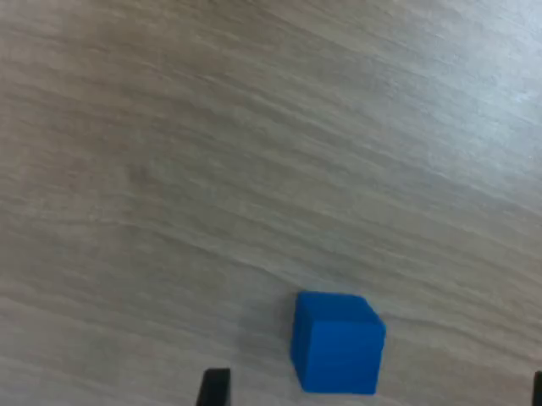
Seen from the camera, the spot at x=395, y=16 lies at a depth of 6.9in.
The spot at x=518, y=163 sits 7.6in from the camera.
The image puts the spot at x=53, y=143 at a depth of 6.6in.
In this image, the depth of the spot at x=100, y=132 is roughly 6.6in.
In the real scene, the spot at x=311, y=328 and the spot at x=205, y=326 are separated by 1.6in, point to point.
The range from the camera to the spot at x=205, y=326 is 7.4in.
